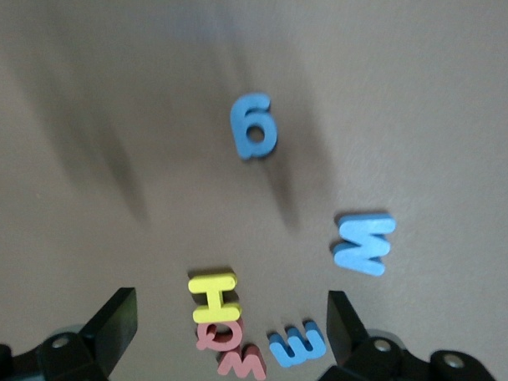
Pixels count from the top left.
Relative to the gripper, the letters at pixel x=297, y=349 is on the right.
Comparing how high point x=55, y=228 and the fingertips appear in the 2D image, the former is higher.
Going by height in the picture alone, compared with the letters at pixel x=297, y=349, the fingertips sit higher.
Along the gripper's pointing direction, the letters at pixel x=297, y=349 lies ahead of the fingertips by 5.3 centimeters.
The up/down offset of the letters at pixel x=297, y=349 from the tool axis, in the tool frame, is 5.7 centimeters down.
